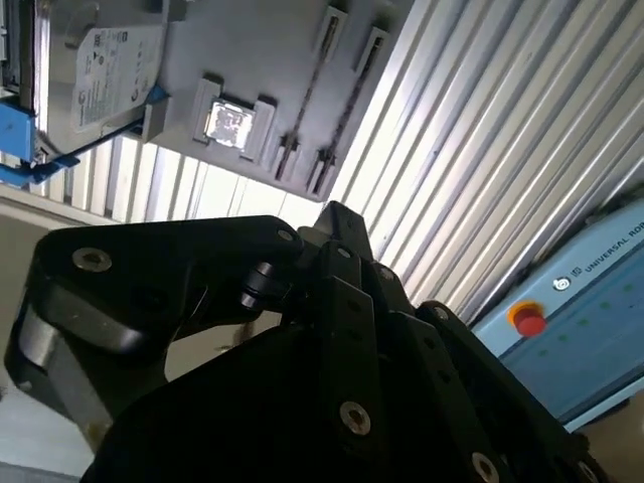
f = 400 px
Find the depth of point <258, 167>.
Its depth is about 363 millimetres.
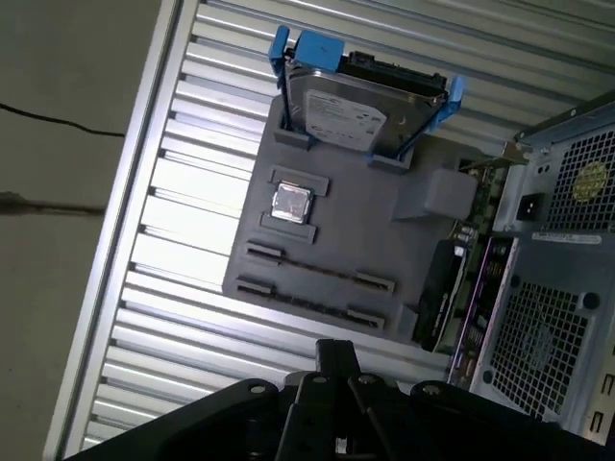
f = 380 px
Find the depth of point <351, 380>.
Its depth is about 120 millimetres.
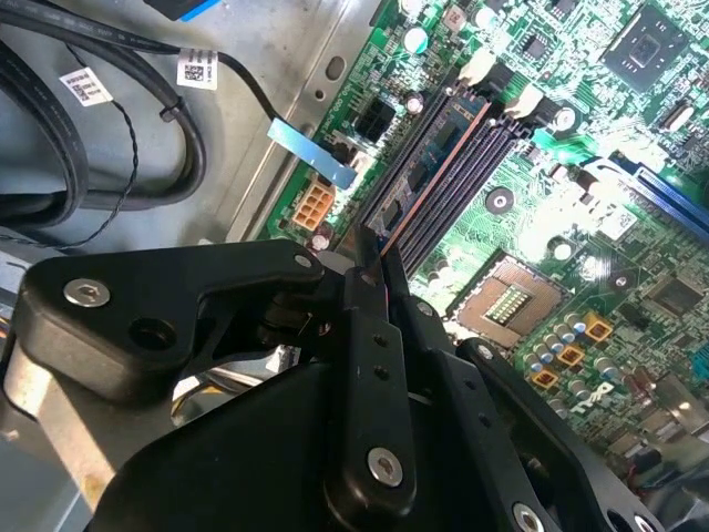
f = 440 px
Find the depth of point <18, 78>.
Its depth is about 142 millimetres.
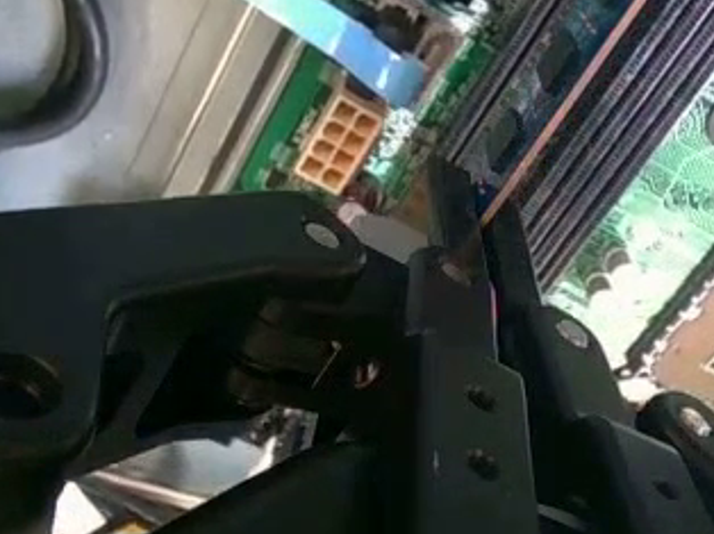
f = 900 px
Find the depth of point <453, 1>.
Its depth is about 153 millimetres.
